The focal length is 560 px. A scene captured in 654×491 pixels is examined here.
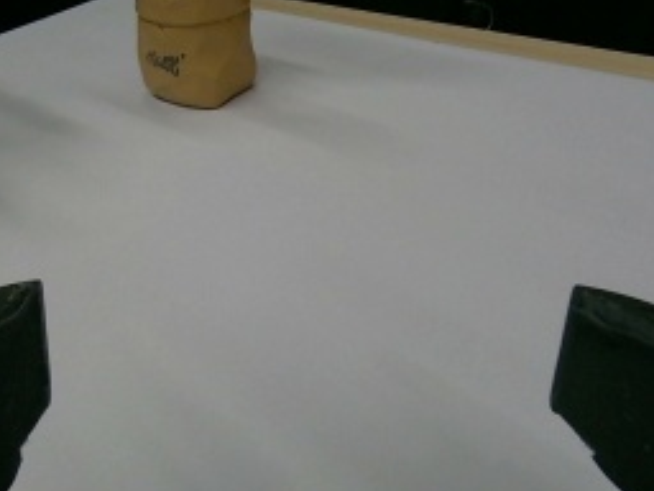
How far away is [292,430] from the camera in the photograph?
0.626ft

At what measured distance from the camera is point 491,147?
1.094ft

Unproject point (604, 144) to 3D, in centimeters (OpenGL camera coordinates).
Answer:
(15.1, 5.5, -33.3)

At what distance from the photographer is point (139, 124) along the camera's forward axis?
37.1 cm

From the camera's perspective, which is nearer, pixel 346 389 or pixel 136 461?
pixel 136 461

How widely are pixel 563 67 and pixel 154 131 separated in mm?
285

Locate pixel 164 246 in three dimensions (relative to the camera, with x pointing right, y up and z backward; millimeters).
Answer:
(-81, -1, -268)

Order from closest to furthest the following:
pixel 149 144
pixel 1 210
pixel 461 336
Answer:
1. pixel 461 336
2. pixel 1 210
3. pixel 149 144

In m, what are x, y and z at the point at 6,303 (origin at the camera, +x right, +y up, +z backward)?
(-0.045, -0.008, -0.073)

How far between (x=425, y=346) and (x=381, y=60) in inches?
11.10

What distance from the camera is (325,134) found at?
1.148ft

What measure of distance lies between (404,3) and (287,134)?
1.469 meters

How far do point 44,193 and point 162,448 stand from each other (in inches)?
7.59

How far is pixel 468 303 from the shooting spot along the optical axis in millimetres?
239

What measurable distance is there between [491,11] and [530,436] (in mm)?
1671

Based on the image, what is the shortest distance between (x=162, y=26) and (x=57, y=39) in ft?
0.740

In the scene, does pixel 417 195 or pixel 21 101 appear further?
pixel 21 101

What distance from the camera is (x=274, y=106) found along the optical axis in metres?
0.383

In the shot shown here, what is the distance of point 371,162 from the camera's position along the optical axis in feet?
1.063

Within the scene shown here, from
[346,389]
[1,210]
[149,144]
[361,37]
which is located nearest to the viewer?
[346,389]

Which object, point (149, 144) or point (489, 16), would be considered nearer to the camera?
point (149, 144)

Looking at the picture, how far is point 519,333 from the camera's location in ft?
0.741

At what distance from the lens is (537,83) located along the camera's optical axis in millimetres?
395
